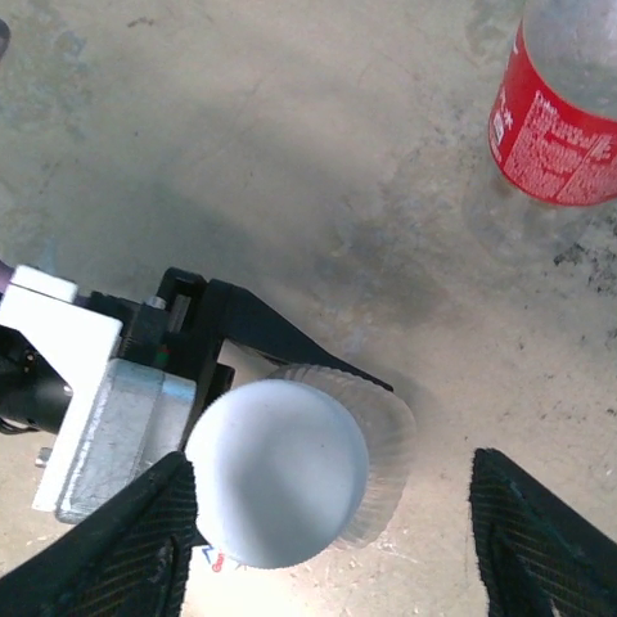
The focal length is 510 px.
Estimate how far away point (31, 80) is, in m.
0.391
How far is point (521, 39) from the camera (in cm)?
16.3
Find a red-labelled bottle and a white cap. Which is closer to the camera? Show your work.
Red-labelled bottle: at (582, 122), depth ~ 15.8 cm
White cap: at (280, 472), depth ~ 10.7 cm
Depths: 10.7 < 15.8
Closer to the camera: white cap
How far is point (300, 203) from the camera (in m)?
0.341
